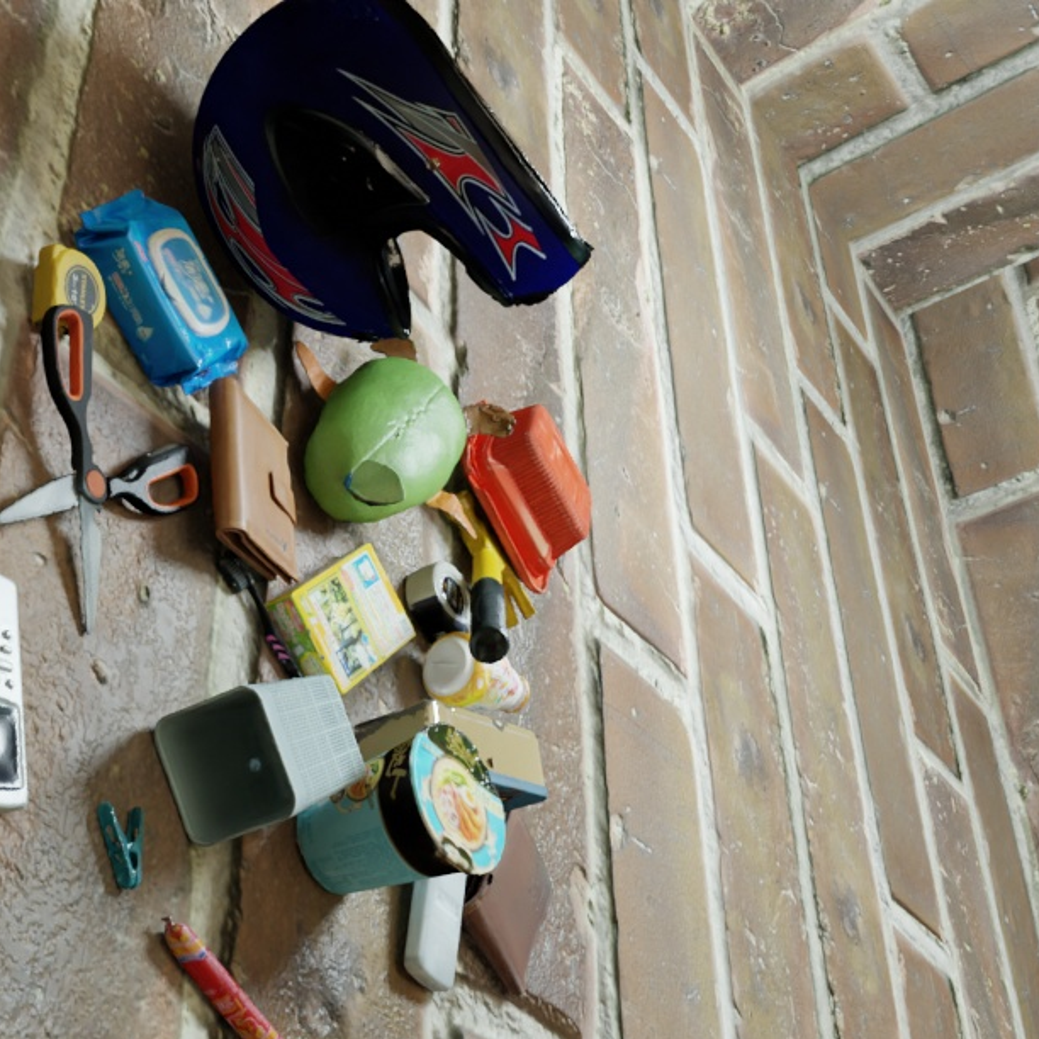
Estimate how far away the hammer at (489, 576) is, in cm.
133.3
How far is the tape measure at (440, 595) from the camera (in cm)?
135.6
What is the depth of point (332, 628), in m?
1.206
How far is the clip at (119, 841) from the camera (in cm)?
95.7
